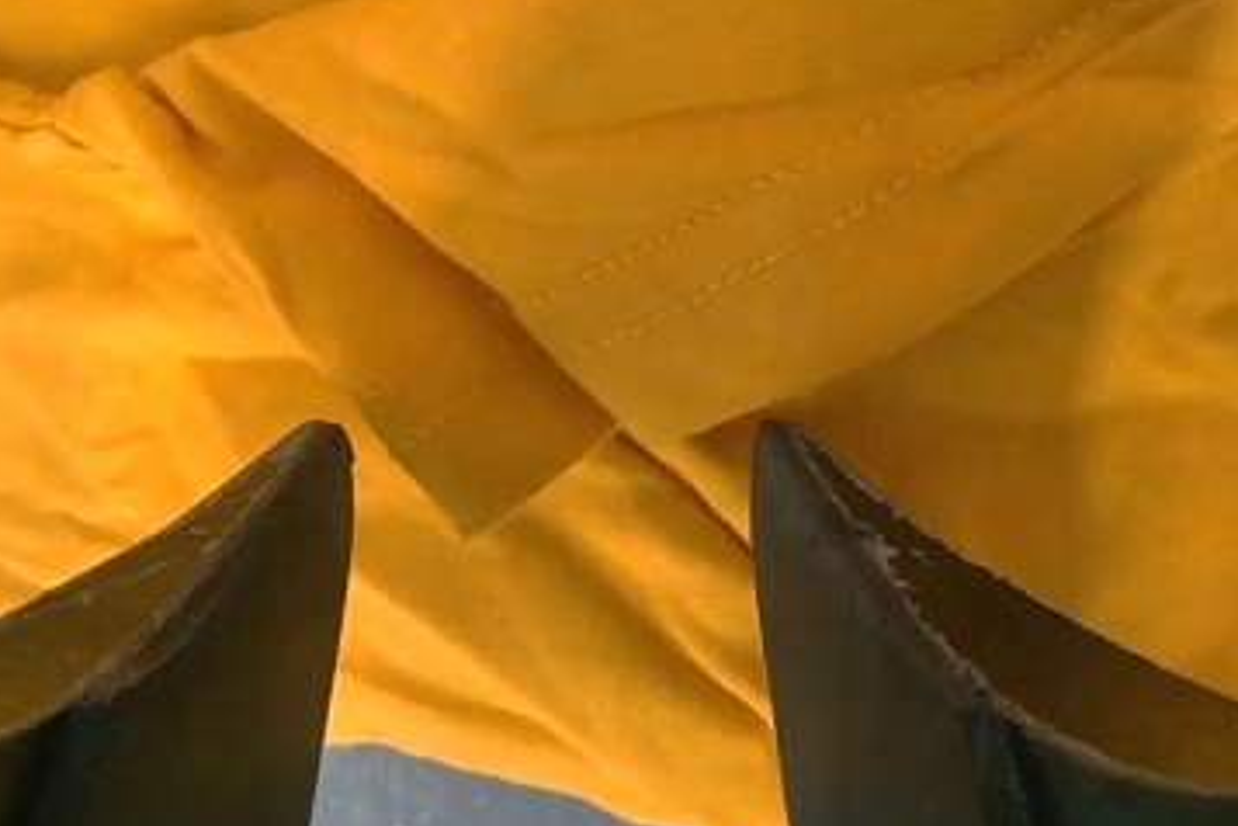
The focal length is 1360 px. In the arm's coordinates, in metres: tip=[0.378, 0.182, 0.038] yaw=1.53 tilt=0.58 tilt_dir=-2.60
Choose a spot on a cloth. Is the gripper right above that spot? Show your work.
Cloth: pixel (480, 414)
Where the gripper would land: (554, 444)
Gap right in the image ≈ -0.008 m
Gap up in the image ≈ 0.002 m
Image right, in the arm's axes = (cos(yaw), sin(yaw)) = (cos(1.53), sin(1.53)) = (0.041, 0.999)
Image up, in the arm's axes = (-sin(yaw), cos(yaw)) = (-0.999, 0.041)
Move = gap right · image right + gap up · image up = -0.008 · (0.041, 0.999) + 0.002 · (-0.999, 0.041) = (-0.002, -0.008) m
Target = tip + move = (0.378, 0.182) + (-0.002, -0.008) = (0.376, 0.174) m
Length of the move = √((-0.002)² + (-0.008)²) = 0.008 m
Lined up (within 0.02 m)? 0.008 < 0.02, so yes
